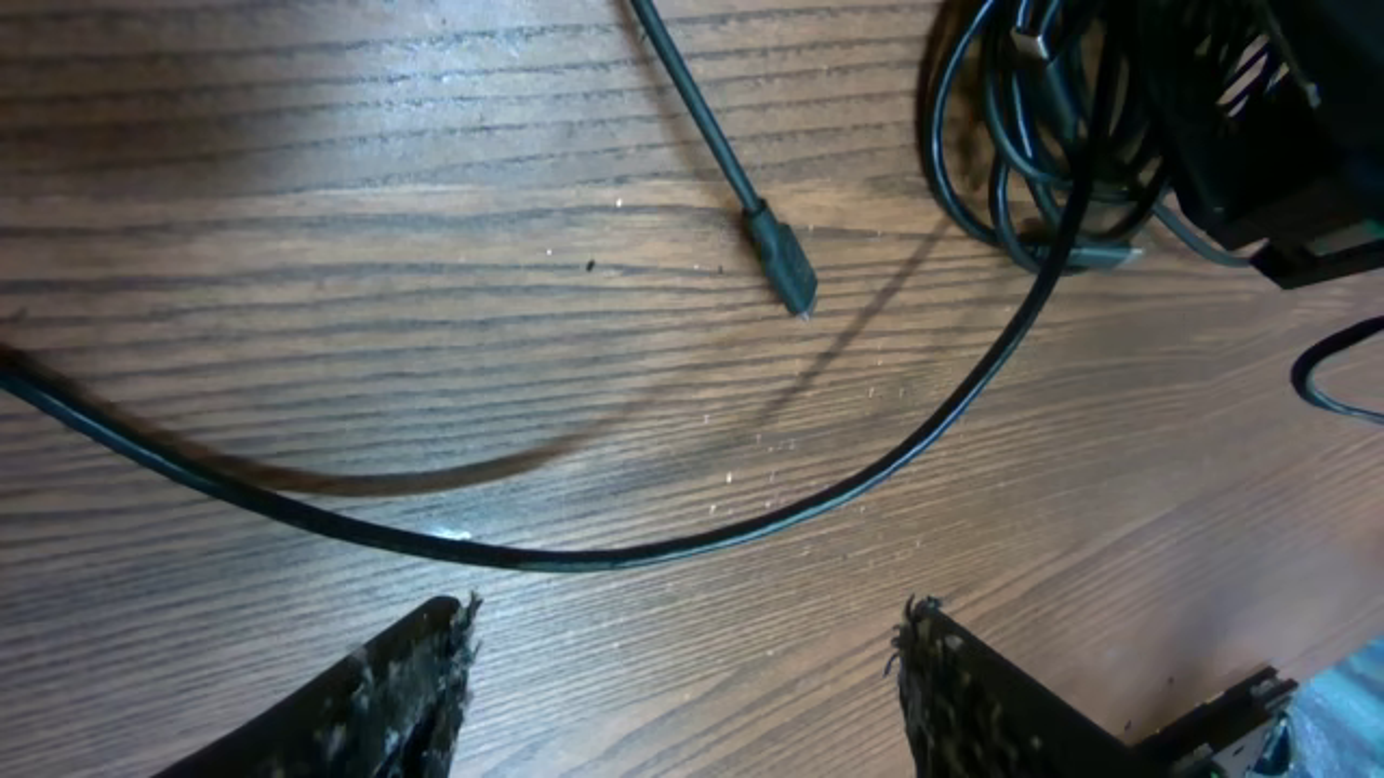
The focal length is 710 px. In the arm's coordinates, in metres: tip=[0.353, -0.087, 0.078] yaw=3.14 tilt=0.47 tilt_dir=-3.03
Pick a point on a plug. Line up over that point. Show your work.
Plug: at (786, 262)
Going straight down, the gripper lands at: (523, 400)
Error right in the picture ≈ 0.069 m
Error up in the picture ≈ 0.027 m
Picture right, in the arm's axes = (cos(yaw), sin(yaw)) = (cos(3.14), sin(3.14)) = (-1.000, 0.002)
Picture up, in the arm's axes = (-sin(yaw), cos(yaw)) = (-0.002, -1.000)
Move = error right * picture right + error up * picture up = 0.069 * (-1.000, 0.002) + 0.027 * (-0.002, -1.000) = (-0.069, -0.027) m
Goal = tip + move = (0.353, -0.087) + (-0.069, -0.027) = (0.284, -0.114) m
Distance to move = sqrt((-0.069)^2 + (-0.027)^2) = 0.074 m
Already lined up (within 0.02 m)? 0.074 >= 0.02, so no
